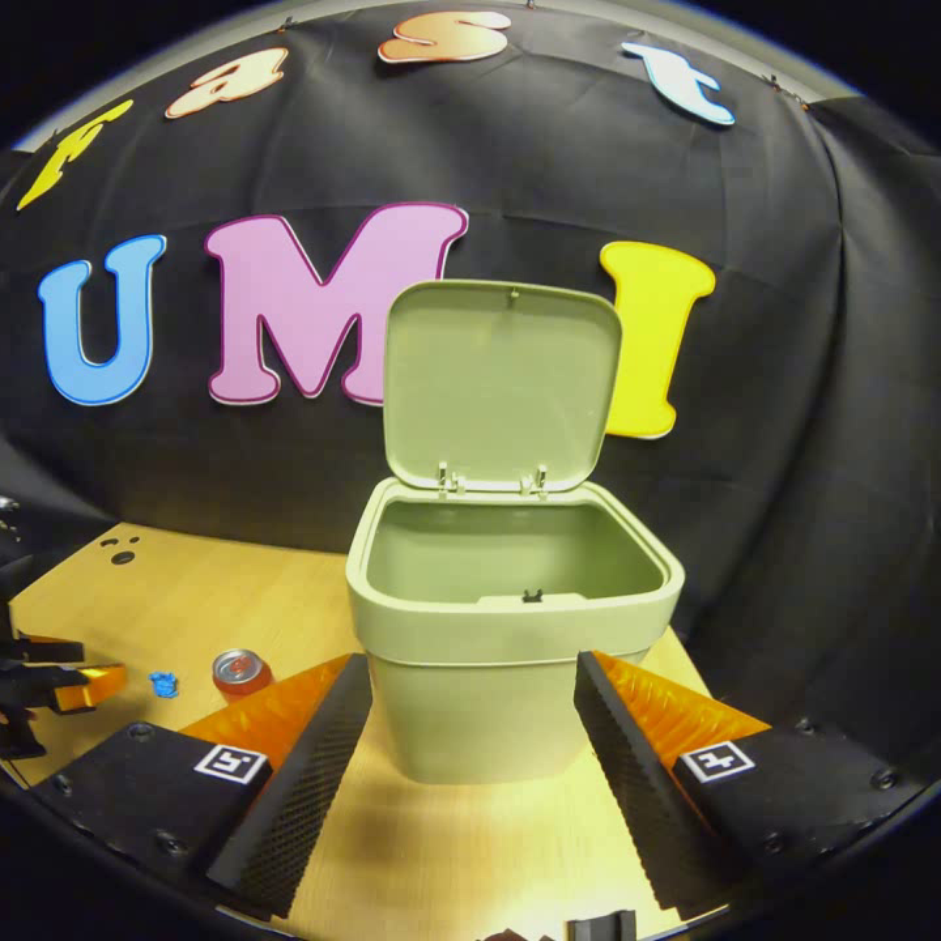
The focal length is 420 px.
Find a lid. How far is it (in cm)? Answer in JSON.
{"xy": [502, 350], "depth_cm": 30.6}
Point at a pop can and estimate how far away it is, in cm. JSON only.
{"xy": [241, 668], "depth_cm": 31.4}
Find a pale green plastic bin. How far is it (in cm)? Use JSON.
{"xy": [490, 524], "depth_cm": 38.9}
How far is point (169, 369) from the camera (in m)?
0.475
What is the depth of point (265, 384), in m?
0.504
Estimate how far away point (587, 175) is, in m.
0.372
